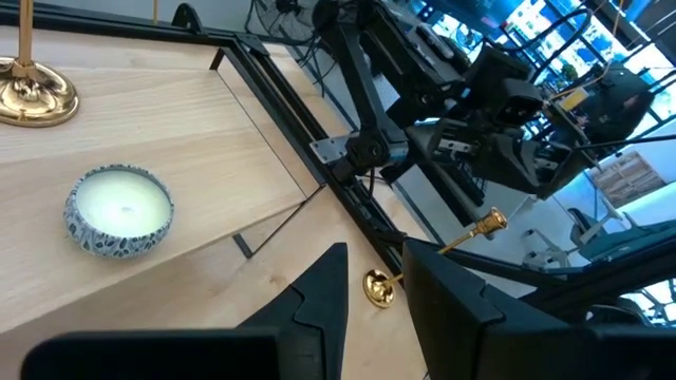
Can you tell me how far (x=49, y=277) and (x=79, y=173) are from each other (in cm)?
8.1

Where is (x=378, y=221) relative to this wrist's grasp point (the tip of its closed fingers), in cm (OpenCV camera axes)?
(6.3, 3.4, 56.0)

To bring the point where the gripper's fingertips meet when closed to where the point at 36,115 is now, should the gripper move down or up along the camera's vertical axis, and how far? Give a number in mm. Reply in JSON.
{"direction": "up", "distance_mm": 76}

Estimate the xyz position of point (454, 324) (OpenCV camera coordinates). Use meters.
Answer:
(0.023, 0.026, 0.068)

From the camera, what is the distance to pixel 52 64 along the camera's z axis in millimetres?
450

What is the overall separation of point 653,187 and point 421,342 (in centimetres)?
437.3

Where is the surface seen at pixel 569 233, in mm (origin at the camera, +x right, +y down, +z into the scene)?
(2198, 385, 3257)

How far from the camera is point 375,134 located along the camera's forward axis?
59.1 centimetres

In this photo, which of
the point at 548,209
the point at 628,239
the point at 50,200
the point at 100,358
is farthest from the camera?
the point at 548,209

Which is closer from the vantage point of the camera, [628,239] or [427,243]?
[427,243]

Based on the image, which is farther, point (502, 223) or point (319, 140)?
point (319, 140)

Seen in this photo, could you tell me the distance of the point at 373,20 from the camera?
586 millimetres

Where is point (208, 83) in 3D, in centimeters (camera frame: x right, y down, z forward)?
(-15.2, -12.7, 39.2)

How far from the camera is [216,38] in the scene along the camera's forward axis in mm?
680

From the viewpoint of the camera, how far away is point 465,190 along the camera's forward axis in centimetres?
86.4

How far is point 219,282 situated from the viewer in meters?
0.424

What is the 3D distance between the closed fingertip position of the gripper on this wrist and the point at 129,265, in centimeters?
20.4

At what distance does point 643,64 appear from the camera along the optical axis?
11.083 feet

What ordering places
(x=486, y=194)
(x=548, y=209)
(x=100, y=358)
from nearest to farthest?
(x=100, y=358), (x=486, y=194), (x=548, y=209)

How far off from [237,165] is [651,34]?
15.103 ft

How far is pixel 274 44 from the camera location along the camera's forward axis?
0.835 meters

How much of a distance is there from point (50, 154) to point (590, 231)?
3751mm

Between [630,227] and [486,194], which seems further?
[630,227]

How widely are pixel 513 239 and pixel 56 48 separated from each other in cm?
360.3

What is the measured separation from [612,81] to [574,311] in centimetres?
328.9

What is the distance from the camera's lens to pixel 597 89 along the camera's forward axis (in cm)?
290.0

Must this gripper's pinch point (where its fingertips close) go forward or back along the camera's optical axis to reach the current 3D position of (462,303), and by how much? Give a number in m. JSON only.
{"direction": "back", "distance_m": 0.044}
